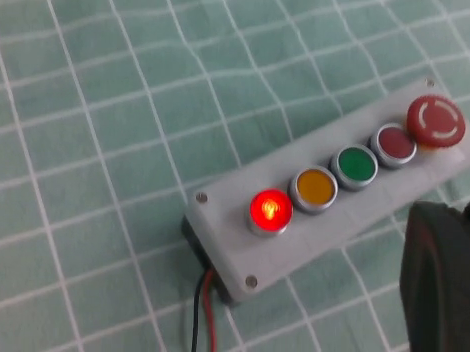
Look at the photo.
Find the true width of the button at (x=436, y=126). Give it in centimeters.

approx. 3.8 cm

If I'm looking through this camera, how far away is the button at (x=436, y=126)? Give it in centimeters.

approx. 39.0 cm

